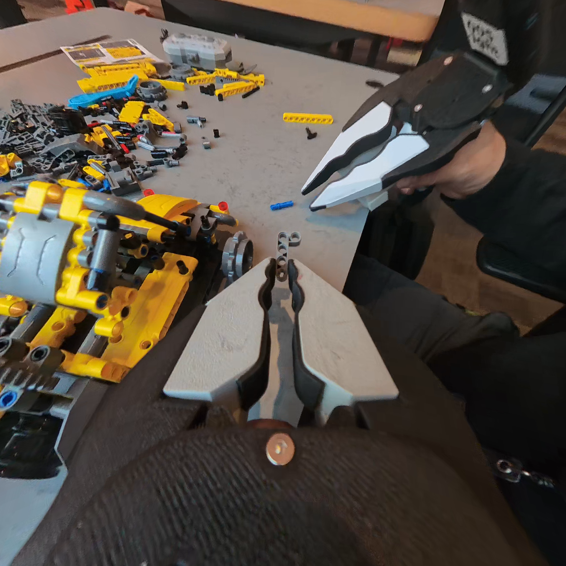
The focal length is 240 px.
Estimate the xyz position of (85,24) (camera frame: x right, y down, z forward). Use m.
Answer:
(-0.417, -0.545, 0.500)

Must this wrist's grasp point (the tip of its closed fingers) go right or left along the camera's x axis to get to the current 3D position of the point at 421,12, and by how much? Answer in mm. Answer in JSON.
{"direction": "right", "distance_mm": 238}

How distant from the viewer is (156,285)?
0.469 feet

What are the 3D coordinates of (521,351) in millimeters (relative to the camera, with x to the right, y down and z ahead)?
(175, 50, 174)

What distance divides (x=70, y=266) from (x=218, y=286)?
0.101 m

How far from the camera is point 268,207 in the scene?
0.802 feet

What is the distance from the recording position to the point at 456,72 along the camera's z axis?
18.5 centimetres

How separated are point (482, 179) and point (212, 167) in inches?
10.92

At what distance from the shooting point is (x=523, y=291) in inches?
41.32

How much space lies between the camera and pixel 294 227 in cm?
23.1

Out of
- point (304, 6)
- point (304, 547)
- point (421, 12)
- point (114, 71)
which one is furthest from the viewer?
point (304, 6)

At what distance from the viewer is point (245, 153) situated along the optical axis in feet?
0.959

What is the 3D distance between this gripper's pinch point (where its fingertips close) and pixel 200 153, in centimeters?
21.8

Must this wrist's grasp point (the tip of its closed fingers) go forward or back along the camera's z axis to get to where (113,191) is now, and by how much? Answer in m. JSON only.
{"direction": "forward", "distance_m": 0.074}

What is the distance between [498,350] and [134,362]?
0.259 metres

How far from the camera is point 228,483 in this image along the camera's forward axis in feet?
0.147

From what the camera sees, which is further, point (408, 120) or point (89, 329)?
point (408, 120)

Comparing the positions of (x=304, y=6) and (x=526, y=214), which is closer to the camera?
(x=526, y=214)

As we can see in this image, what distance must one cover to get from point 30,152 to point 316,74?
456mm

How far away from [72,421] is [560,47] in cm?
123.2

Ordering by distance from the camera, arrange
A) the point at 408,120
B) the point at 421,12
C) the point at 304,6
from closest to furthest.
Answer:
the point at 408,120 < the point at 421,12 < the point at 304,6

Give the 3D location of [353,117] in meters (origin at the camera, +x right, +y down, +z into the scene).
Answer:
(0.066, -0.154, 0.221)

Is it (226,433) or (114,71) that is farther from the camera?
(114,71)

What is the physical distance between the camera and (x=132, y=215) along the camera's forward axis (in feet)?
0.344

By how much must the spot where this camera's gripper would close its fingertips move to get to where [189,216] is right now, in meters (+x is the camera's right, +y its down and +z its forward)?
(-0.068, -0.033, 0.021)

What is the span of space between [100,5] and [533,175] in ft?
9.036

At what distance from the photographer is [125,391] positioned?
0.064 meters
